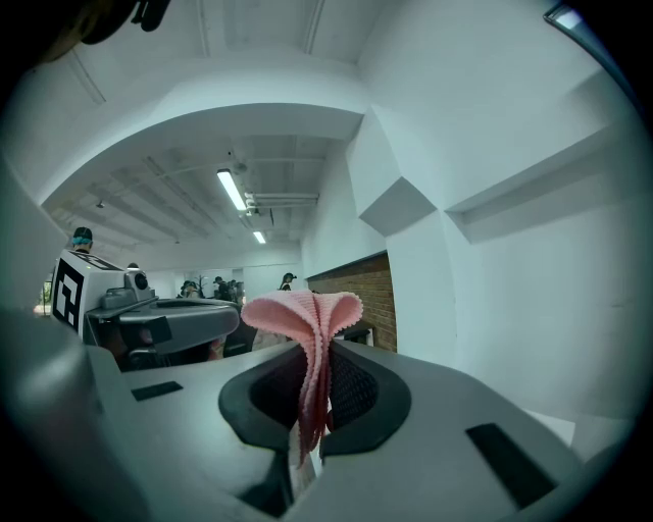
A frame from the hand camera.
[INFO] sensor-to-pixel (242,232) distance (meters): 4.69
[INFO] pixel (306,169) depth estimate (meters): 2.43
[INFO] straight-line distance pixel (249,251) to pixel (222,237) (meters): 1.07
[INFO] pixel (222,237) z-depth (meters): 4.54
